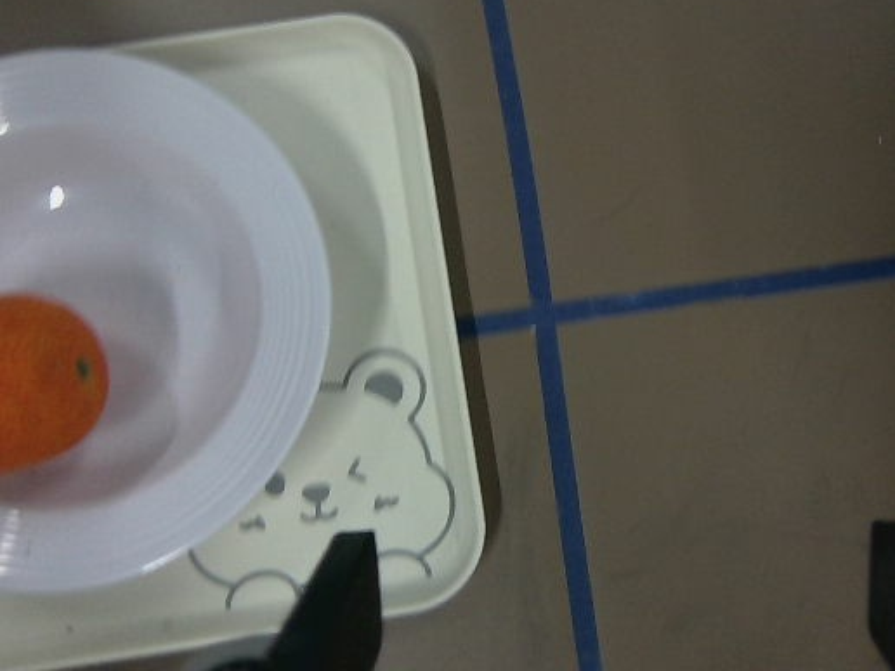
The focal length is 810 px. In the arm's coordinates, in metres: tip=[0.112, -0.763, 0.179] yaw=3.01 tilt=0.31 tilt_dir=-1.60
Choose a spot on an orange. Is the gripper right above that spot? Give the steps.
Orange: pixel (52, 354)
Going straight down, the gripper lands at: (605, 474)
Offset right in the picture ≈ -0.216 m
Offset up in the picture ≈ 0.054 m
Picture right, in the arm's axes = (cos(yaw), sin(yaw)) = (cos(3.01), sin(3.01)) = (-0.991, 0.131)
Picture up, in the arm's axes = (-sin(yaw), cos(yaw)) = (-0.131, -0.991)
Move = offset right × picture right + offset up × picture up = -0.216 × (-0.991, 0.131) + 0.054 × (-0.131, -0.991) = (0.207, -0.082) m
Goal = tip + move = (0.112, -0.763) + (0.207, -0.082) = (0.319, -0.845) m
Distance to move = √(0.207² + (-0.082)²) = 0.223 m
Lined up (within 0.02 m)? 0.223 ≥ 0.02, so no
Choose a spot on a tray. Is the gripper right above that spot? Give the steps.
Tray: pixel (378, 462)
Going straight down, the gripper lands at: (605, 474)
Offset right in the picture ≈ -0.098 m
Offset up in the picture ≈ 0.007 m
Picture right, in the arm's axes = (cos(yaw), sin(yaw)) = (cos(3.01), sin(3.01)) = (-0.991, 0.131)
Picture up, in the arm's axes = (-sin(yaw), cos(yaw)) = (-0.131, -0.991)
Move = offset right × picture right + offset up × picture up = -0.098 × (-0.991, 0.131) + 0.007 × (-0.131, -0.991) = (0.096, -0.020) m
Goal = tip + move = (0.112, -0.763) + (0.096, -0.020) = (0.208, -0.783) m
Distance to move = √(0.096² + (-0.020)²) = 0.098 m
Lined up (within 0.02 m)? 0.098 ≥ 0.02, so no
